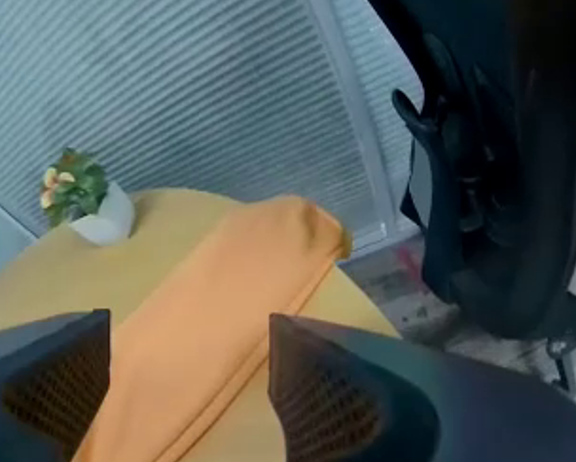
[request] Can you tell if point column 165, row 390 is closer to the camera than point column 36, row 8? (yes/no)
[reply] yes
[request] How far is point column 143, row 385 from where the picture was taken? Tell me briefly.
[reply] Roughly 0.212 meters from the viewpoint.
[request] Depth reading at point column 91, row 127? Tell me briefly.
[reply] Roughly 0.550 meters from the viewpoint.
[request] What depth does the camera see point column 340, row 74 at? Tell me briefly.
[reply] Estimated at 0.589 meters.
